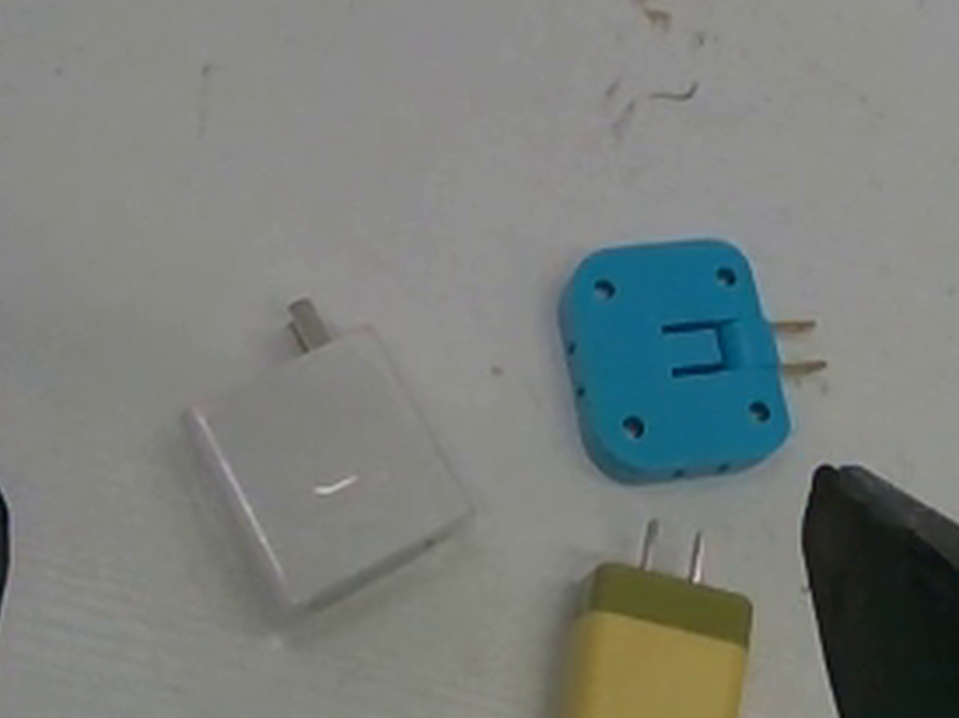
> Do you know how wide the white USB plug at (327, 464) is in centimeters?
5.2cm
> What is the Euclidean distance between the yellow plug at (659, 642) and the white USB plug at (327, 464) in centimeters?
9.1cm
